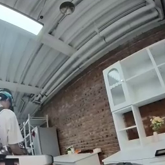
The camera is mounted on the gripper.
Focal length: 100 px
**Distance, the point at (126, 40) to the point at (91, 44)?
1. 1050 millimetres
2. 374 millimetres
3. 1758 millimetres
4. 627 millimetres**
4. 627 millimetres

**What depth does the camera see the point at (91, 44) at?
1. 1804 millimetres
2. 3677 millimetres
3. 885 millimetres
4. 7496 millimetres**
1. 1804 millimetres

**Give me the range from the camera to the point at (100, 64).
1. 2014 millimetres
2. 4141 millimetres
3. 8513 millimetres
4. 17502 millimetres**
1. 2014 millimetres

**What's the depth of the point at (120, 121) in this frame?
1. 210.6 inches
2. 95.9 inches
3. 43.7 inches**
3. 43.7 inches

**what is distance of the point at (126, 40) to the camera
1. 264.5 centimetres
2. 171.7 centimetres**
2. 171.7 centimetres

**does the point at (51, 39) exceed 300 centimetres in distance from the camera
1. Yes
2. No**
2. No

